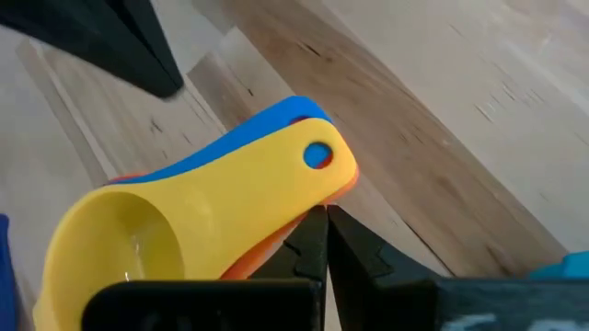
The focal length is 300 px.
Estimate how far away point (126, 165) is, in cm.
19.6
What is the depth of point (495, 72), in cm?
13.6
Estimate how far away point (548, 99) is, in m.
0.13
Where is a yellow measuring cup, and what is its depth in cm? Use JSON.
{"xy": [138, 234], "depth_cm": 12.7}
